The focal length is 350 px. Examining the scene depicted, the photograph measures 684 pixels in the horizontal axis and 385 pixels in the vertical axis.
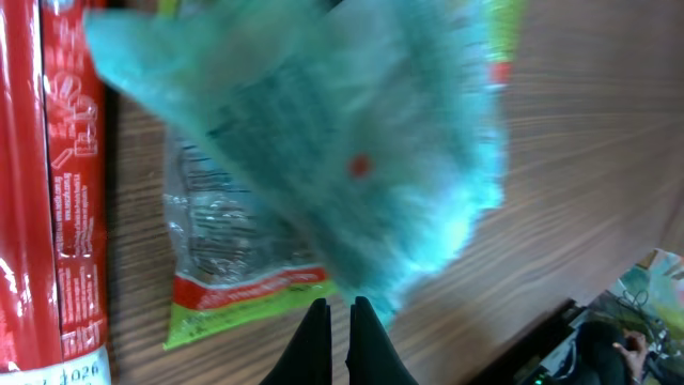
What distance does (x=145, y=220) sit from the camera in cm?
10.4

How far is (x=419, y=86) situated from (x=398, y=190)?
26mm

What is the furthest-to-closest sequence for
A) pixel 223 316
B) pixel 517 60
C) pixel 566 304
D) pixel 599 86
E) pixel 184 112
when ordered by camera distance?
pixel 566 304, pixel 599 86, pixel 517 60, pixel 223 316, pixel 184 112

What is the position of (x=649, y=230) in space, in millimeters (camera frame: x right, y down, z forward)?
(491, 59, 550)

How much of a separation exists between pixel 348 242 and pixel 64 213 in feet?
0.229

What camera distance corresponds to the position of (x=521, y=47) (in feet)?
0.579

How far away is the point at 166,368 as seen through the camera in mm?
129

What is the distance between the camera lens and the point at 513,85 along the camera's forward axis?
0.185 m

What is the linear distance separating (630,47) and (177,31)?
31.3 centimetres

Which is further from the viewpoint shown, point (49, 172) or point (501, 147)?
point (501, 147)

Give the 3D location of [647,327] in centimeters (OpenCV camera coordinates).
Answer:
(164.5, 72.4, 185.6)

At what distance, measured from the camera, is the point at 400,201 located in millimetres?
90

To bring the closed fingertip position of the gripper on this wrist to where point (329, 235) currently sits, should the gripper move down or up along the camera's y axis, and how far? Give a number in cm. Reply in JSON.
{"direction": "up", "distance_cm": 2.3}

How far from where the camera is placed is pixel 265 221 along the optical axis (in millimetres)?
109

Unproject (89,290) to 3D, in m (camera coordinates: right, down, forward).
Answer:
(-0.070, 0.027, 0.094)

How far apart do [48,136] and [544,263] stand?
0.367 meters

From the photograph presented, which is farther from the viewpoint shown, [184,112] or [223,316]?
[223,316]

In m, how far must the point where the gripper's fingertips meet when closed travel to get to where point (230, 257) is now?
0.039

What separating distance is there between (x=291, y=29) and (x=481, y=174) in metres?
0.072

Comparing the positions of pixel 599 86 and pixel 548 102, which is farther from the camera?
pixel 599 86

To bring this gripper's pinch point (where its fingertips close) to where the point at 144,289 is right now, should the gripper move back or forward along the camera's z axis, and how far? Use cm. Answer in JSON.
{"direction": "forward", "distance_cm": 1.7}

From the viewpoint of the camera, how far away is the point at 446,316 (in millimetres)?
248

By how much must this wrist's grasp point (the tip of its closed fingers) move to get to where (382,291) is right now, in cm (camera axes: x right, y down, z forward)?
(1.3, -0.4, 1.1)

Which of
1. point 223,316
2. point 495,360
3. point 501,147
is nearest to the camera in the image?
point 223,316

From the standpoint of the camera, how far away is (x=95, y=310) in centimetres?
9.8

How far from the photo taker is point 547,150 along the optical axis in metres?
0.237

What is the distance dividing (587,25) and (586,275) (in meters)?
0.345
